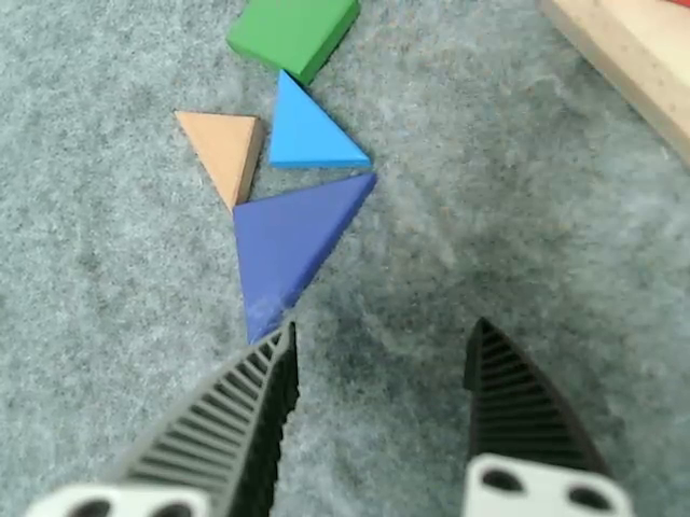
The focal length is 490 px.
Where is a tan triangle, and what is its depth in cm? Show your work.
Location: (224, 151)
Edges: (201, 162), (262, 128)
Span in pixels = sqrt((262 - 201)**2 + (162 - 128)**2) = 70 px
Real span ~ 2.2 cm
Depth = focal length * real span / span in pixels = 490 * 2.2 / 70 = 15.4 cm
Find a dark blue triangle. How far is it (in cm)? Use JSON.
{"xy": [288, 239], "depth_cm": 13.6}
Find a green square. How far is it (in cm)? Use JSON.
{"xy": [292, 31], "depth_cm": 15.4}
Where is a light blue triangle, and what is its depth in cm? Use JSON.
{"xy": [307, 131], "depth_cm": 14.5}
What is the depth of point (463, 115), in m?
0.141
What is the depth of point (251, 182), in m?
0.152
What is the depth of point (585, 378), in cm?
11.9
